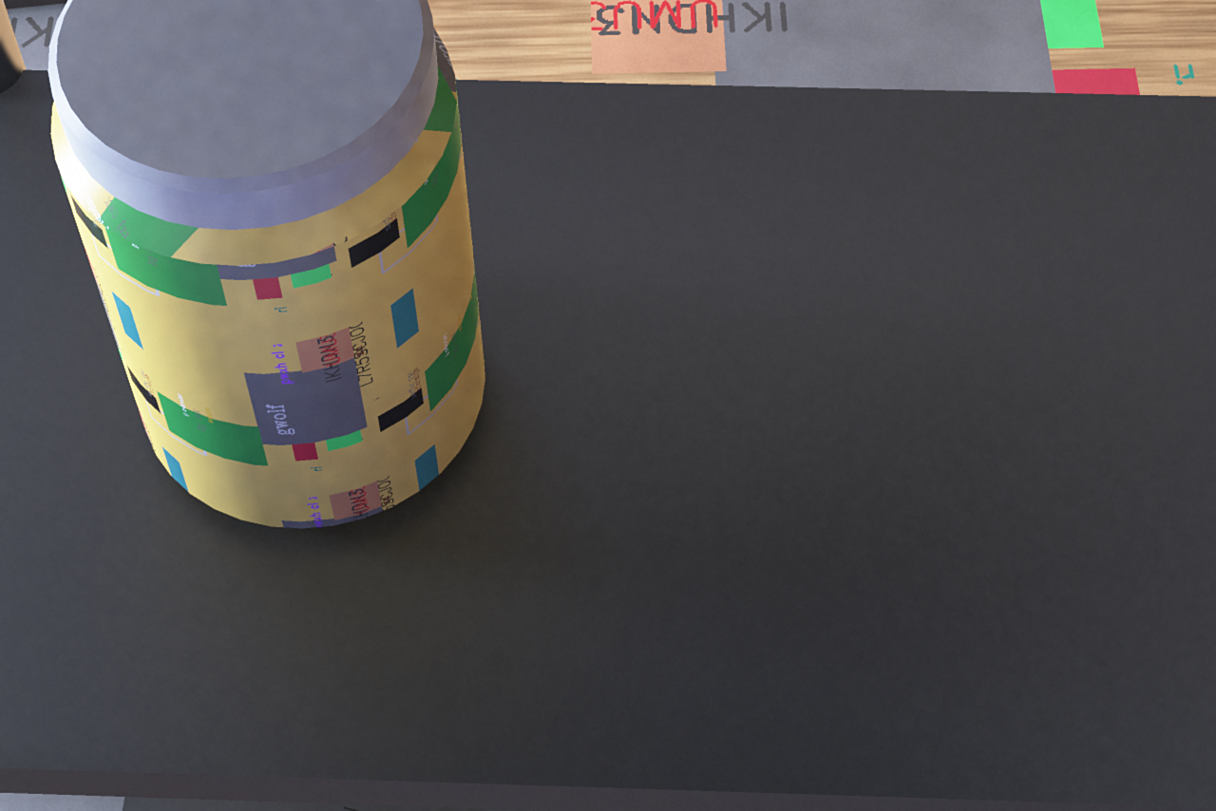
The camera is separated from the jar at (277, 242) by forty-four centimetres.
From the look of it, the point at (611, 705) is fifty centimetres from the camera.
Of the point at (150, 164) and the point at (860, 565), nearest the camera position is the point at (150, 164).
From the look of it, the point at (12, 7) is one hundred one centimetres from the camera.
Along the camera's viewing axis, the point at (588, 113) is sixty centimetres out.
The point at (596, 611) appears at a camera distance of fifty-two centimetres.
